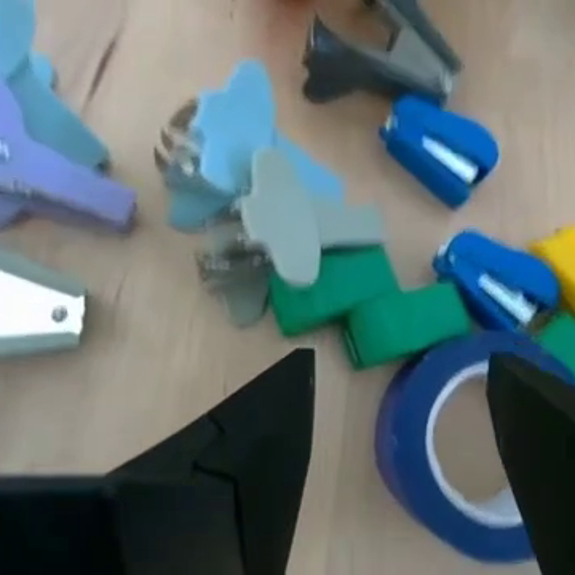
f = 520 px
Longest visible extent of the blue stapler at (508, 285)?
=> Estimated 35 mm.
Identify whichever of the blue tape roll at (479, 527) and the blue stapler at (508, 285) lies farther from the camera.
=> The blue stapler lies farther out.
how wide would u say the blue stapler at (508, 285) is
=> Around 25 mm, I'd say.
